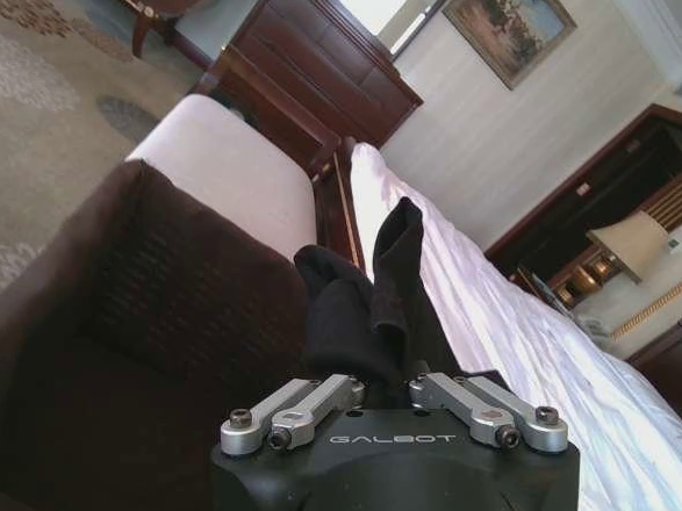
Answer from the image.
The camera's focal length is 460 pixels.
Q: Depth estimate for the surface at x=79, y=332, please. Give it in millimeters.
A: 464 mm
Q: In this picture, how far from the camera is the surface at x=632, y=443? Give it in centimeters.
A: 127.4 cm
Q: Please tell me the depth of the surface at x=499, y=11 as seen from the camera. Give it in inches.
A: 126.8 in
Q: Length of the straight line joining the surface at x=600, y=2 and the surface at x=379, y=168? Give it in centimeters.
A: 293.5 cm
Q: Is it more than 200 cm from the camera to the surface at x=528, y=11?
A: yes
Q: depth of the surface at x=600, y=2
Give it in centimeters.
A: 324.8 cm
